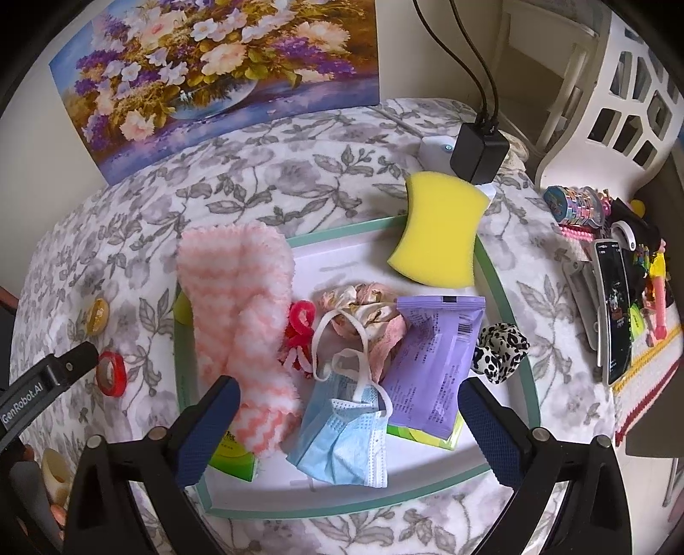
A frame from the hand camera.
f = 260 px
Q1. How far is the spot at x=288, y=344 beyond the spot at x=387, y=353 as seen from the camera?
A1. 27 millimetres

Q2. Is the spot at x=471, y=261 less than 86 millimetres away from where the picture was taken? (yes/no)
A2. no

Q3. Given 200 millimetres, is the spot at x=169, y=127 nearer the camera than that? (yes/no)
A3. no

Q4. Give me the range from the camera to the spot at x=263, y=457.
A4. 168 millimetres

Q5. the spot at x=389, y=361 further than 200 millimetres from cam
(yes/no)
A5. no

Q6. Please report the distance between the lens and the spot at x=446, y=322.
A6. 155 millimetres

Q7. Please determine how far apart the spot at x=288, y=344 and the spot at x=169, y=127 are.
A7. 453 millimetres

